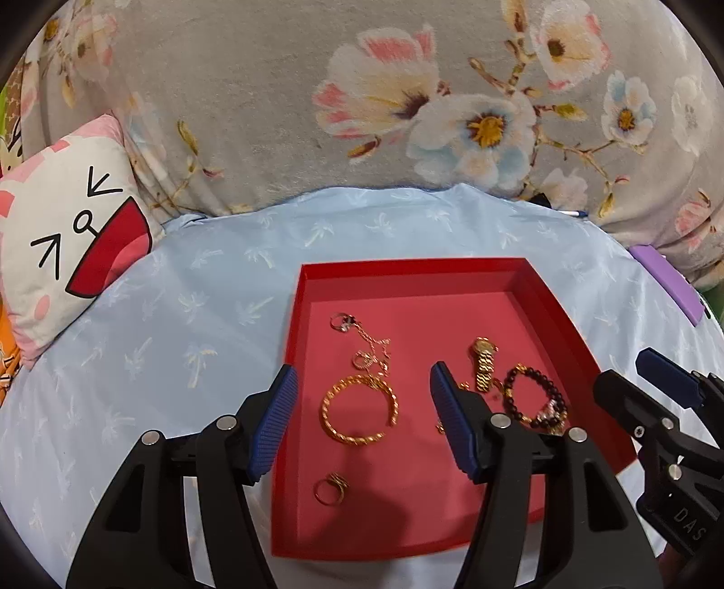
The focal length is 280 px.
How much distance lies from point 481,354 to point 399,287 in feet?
0.355

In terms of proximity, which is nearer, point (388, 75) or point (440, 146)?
point (388, 75)

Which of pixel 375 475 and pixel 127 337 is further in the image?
pixel 127 337

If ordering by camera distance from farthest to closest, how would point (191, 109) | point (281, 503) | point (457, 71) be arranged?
1. point (191, 109)
2. point (457, 71)
3. point (281, 503)

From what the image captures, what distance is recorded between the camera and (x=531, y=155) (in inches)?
14.69

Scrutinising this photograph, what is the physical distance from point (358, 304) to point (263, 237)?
0.585 ft

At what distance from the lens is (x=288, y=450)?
0.502 feet

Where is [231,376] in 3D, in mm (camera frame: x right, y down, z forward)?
(-116, 73, 222)

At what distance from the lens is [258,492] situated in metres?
0.147

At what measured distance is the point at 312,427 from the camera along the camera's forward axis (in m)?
0.189

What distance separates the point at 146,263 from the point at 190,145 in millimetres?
203

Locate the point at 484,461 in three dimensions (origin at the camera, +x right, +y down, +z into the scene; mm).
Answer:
(34, 46, 62)

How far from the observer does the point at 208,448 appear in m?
0.060

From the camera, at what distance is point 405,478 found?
0.159 meters

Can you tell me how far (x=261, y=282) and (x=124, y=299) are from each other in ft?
0.743

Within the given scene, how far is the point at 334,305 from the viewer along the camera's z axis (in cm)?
28.6

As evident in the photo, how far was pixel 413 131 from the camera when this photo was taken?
1.197ft

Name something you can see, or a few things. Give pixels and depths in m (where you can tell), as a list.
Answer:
- dark bead bracelet (536,399)
- red tray (407,271): 0.273 m
- gold ring (331,488)
- cartoon-face pillow (73,226)
- gold twisted bangle (360,410)
- purple box (670,282)
